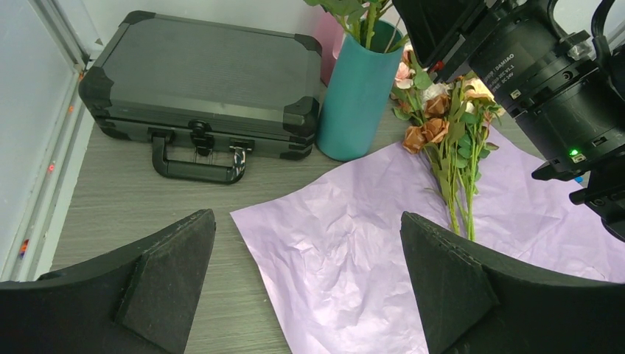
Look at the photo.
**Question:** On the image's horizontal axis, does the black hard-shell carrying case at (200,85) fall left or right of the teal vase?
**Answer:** left

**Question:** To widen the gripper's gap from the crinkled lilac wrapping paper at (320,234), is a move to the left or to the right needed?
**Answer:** left

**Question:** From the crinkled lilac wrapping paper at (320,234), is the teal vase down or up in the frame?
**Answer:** up

